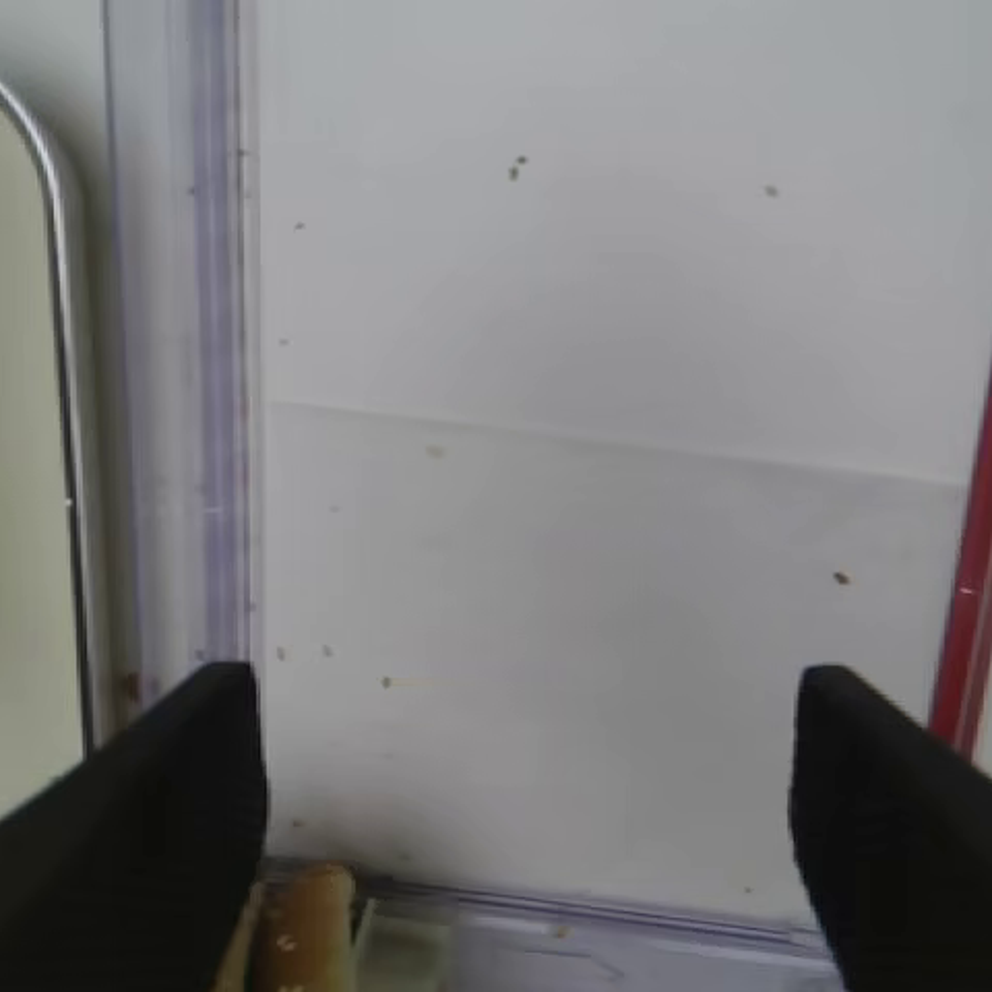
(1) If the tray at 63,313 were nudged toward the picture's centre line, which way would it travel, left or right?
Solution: Right
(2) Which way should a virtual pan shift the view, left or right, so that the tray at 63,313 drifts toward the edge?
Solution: Right
